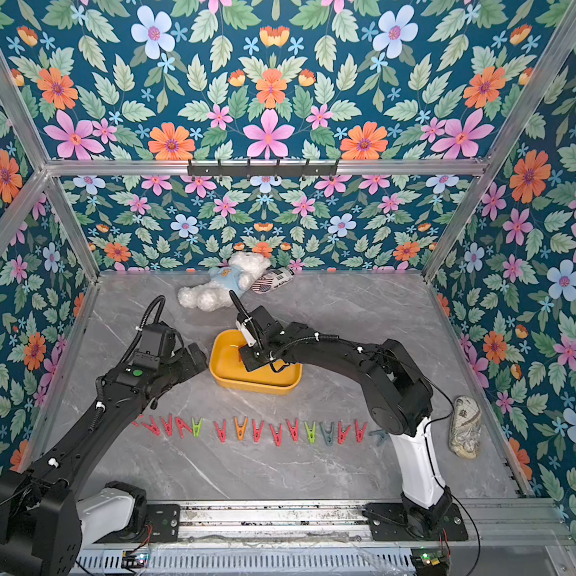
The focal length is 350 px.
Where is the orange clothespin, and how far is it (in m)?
(240, 428), 0.874 m
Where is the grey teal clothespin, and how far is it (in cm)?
(328, 436), 86.1 cm
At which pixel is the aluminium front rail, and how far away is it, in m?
(518, 522), 0.763 m
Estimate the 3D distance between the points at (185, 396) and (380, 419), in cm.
54.3
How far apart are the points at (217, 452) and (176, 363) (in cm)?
28.0
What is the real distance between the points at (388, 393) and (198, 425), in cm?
50.6
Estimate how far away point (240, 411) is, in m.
0.915
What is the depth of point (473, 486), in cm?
80.5
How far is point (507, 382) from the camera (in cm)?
91.6
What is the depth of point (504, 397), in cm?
92.6
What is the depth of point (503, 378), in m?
0.931
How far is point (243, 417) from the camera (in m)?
0.898
